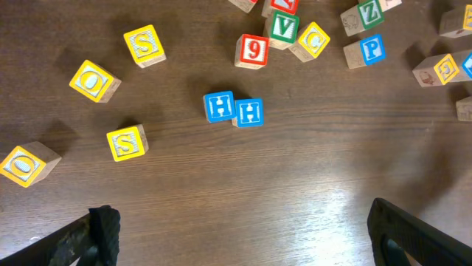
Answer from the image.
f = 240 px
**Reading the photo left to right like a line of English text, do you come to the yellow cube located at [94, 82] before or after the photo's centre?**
before

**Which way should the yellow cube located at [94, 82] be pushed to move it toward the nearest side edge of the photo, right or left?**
left

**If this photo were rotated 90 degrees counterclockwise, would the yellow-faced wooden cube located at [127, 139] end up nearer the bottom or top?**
bottom

